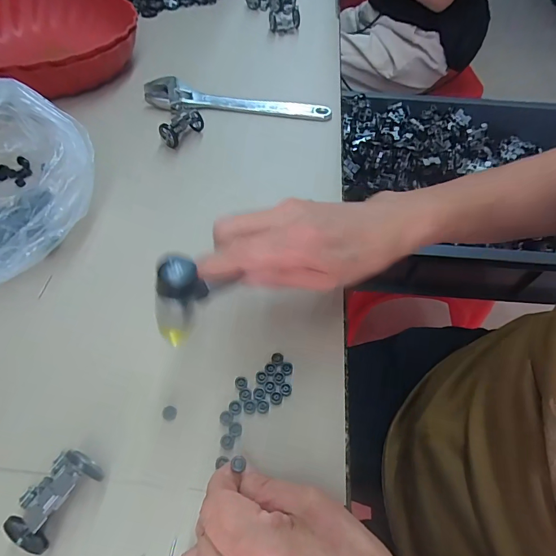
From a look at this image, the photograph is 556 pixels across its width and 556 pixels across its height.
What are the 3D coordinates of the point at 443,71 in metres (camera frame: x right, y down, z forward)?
(0.416, -0.518, 0.916)

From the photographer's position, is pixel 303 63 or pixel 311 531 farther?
pixel 303 63

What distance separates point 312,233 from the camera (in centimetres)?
22.4

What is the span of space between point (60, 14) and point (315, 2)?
41.3 centimetres

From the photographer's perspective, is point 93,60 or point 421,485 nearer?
point 421,485

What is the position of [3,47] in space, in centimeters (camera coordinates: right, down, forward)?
(-41.2, -34.5, 54.7)

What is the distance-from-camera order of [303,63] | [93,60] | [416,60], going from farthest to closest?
[416,60] > [303,63] > [93,60]

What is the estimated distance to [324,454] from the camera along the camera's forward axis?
25.0cm

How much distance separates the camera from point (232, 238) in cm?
23.4

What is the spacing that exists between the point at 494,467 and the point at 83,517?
0.853 feet

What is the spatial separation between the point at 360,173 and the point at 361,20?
61.8cm

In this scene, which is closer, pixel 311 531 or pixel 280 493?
pixel 311 531

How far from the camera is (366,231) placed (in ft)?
0.78

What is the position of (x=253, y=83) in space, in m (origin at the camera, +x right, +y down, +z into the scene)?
(-0.045, -0.357, 0.668)

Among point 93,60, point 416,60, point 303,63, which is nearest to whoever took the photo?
point 93,60

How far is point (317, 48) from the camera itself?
60.6 cm

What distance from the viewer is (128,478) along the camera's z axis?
0.24 m

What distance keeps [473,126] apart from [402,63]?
338 millimetres

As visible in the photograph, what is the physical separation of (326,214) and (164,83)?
14.64 inches

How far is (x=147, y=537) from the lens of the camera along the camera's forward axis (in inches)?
8.67

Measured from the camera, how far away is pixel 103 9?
0.54 m

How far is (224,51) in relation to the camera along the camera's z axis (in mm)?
638

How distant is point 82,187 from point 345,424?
297mm
